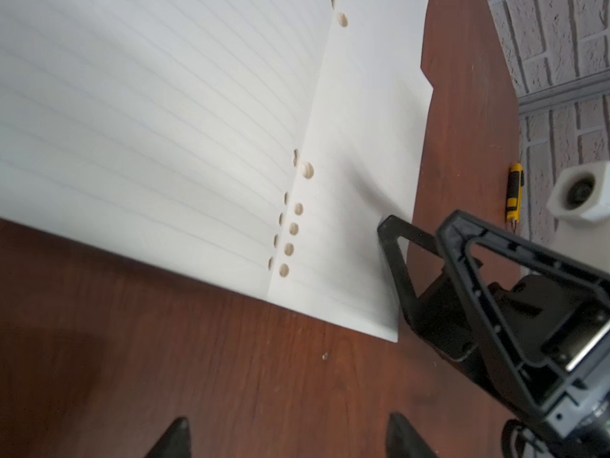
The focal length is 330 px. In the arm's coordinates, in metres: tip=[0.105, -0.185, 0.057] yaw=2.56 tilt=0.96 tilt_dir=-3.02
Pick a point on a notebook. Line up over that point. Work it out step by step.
Notebook: pixel (168, 96)
Where the gripper would land: (196, 384)
Error right in the image: about -0.017 m
Error up in the image: about 0.101 m
Image right, in the arm's axes = (cos(yaw), sin(yaw)) = (cos(2.56), sin(2.56)) = (-0.836, 0.549)
Image up, in the arm's axes = (-sin(yaw), cos(yaw)) = (-0.549, -0.836)
Move = error right * image right + error up * image up = -0.017 * (-0.836, 0.549) + 0.101 * (-0.549, -0.836) = (-0.041, -0.094) m
Target = tip + move = (0.105, -0.185) + (-0.041, -0.094) = (0.064, -0.279) m
Distance to move = sqrt((-0.041)^2 + (-0.094)^2) = 0.103 m
Lined up before the move (within 0.02 m)? 0.103 >= 0.02, so no
